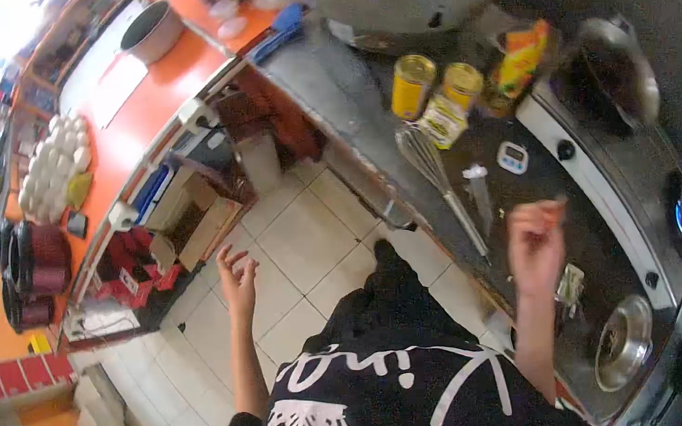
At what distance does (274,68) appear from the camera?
71.0 centimetres

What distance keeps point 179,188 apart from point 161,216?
16.4cm

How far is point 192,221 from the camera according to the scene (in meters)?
1.213

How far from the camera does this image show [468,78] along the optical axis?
0.430 m

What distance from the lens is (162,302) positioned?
1.385 meters

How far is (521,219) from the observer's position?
0.982ft

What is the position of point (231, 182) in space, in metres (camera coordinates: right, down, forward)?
(-0.498, -0.139, 1.230)

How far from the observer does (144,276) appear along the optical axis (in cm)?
120.6

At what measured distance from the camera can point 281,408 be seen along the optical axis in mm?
206

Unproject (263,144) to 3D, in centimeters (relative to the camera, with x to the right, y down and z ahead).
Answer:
(-36.6, -32.1, 128.3)

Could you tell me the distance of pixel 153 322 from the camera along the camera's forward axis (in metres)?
1.470

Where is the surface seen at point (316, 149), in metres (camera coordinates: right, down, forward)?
(-0.118, -0.305, 1.339)

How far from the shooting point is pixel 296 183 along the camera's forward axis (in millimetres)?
1406
